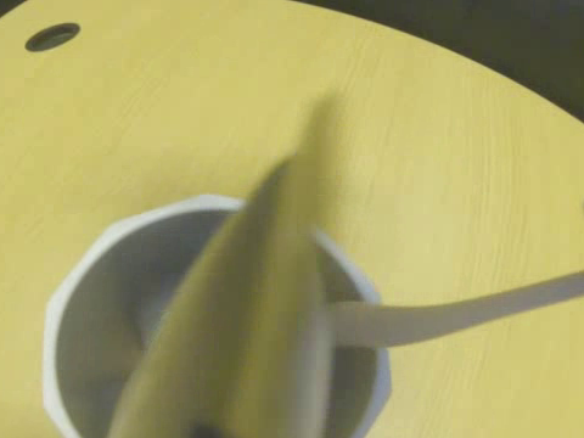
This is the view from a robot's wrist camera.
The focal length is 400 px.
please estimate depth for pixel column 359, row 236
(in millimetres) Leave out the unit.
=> 214
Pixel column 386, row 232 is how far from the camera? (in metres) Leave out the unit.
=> 0.218
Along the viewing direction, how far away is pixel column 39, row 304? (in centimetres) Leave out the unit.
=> 16.8
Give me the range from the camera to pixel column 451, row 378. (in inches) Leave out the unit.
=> 7.2
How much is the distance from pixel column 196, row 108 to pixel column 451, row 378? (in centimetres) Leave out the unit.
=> 24.0
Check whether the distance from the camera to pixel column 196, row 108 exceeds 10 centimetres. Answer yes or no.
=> Yes.
